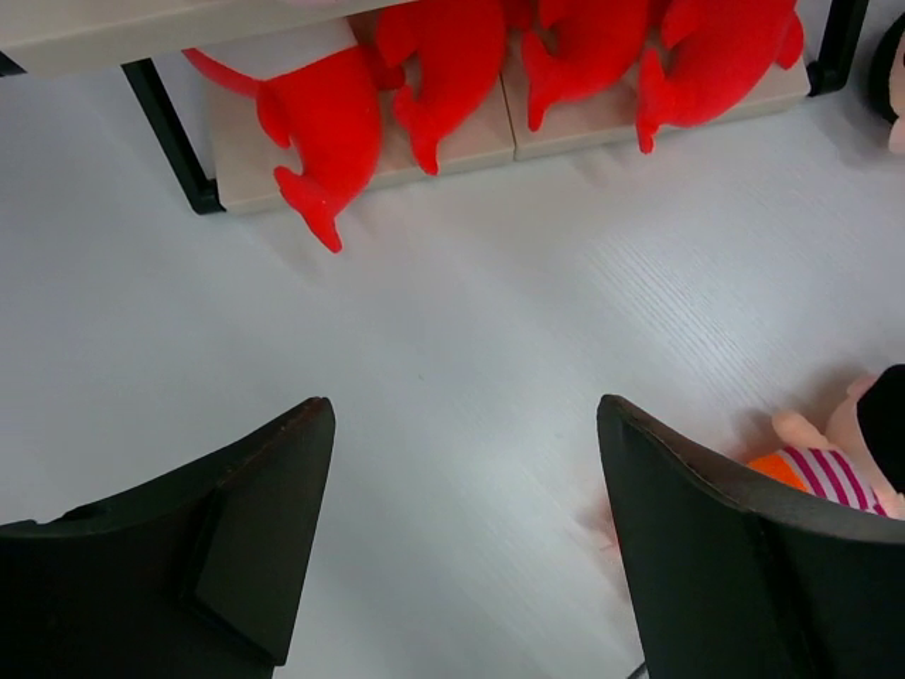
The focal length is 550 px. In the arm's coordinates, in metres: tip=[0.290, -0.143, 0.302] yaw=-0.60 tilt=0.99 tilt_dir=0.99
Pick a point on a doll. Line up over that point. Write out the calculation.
Doll: at (850, 466)
Where the gripper would land: (478, 406)
Gap right in the image ~ 0.247 m
Gap up in the image ~ -0.041 m
Image right, in the arm's axes = (cos(yaw), sin(yaw)) = (cos(-0.60), sin(-0.60)) = (0.825, -0.565)
Image up, in the arm's axes = (-sin(yaw), cos(yaw)) = (0.565, 0.825)
Move = gap right * image right + gap up * image up = 0.247 * (0.825, -0.565) + (-0.041) * (0.565, 0.825) = (0.181, -0.173) m
Goal = tip + move = (0.290, -0.143) + (0.181, -0.173) = (0.471, -0.316) m
Distance to move = sqrt(0.181**2 + (-0.173)**2) = 0.250 m
Lined up before the move (within 0.02 m)? 0.250 >= 0.02, so no
